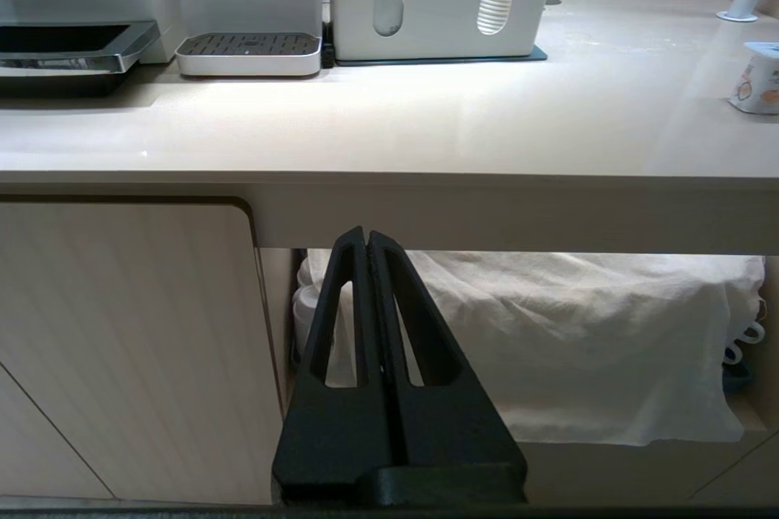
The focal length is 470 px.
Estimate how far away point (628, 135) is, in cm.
49.1
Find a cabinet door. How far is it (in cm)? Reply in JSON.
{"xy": [65, 346], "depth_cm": 64.6}
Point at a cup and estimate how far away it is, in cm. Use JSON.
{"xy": [758, 84], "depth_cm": 50.8}
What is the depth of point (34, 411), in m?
0.789
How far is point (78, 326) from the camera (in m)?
0.615
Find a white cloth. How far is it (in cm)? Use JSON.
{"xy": [570, 338], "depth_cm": 75.7}
